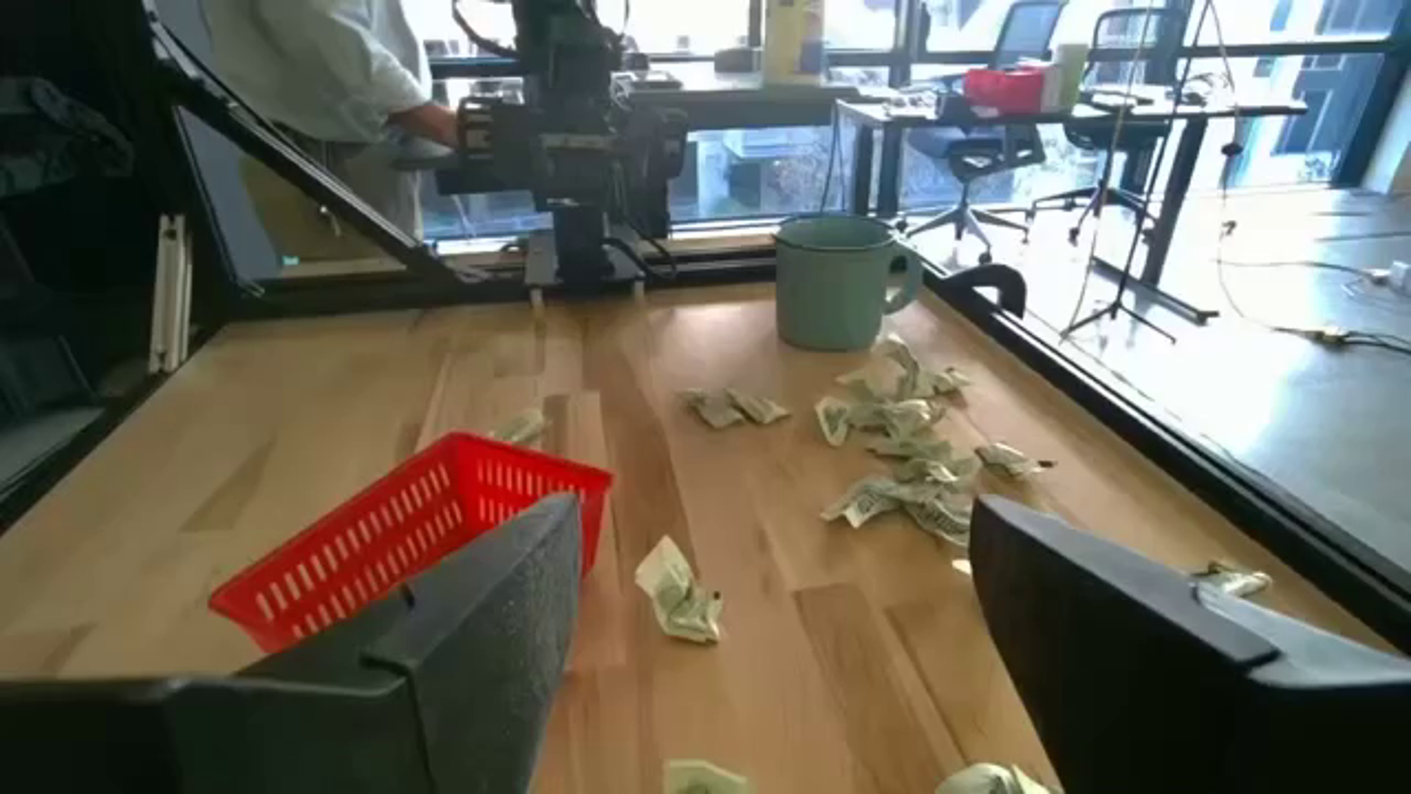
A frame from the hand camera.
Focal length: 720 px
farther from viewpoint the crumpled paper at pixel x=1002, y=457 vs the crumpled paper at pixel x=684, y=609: the crumpled paper at pixel x=1002, y=457
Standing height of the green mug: 88 mm
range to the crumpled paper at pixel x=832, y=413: 545 mm
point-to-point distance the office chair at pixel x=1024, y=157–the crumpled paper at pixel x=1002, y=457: 3200 mm
